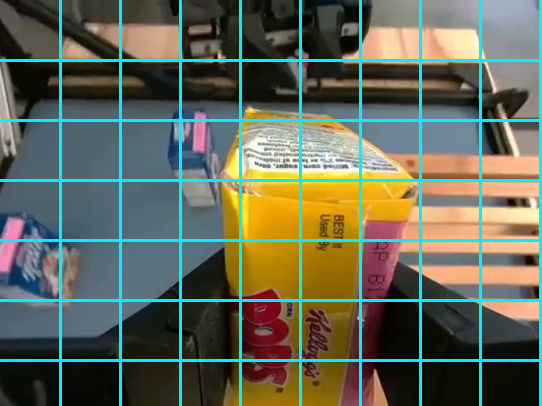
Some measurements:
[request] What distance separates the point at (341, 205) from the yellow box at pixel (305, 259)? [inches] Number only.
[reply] 0.5
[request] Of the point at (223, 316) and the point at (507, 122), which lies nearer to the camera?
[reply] point at (223, 316)
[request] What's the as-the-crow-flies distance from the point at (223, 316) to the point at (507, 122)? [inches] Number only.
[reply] 24.6
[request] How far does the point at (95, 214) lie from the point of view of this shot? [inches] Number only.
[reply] 19.9
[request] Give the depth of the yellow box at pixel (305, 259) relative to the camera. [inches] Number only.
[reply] 2.8
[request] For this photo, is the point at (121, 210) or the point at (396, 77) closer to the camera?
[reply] point at (121, 210)
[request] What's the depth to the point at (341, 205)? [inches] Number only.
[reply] 2.7
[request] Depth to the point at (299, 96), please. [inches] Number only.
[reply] 23.1
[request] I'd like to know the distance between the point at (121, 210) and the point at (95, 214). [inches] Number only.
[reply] 1.4
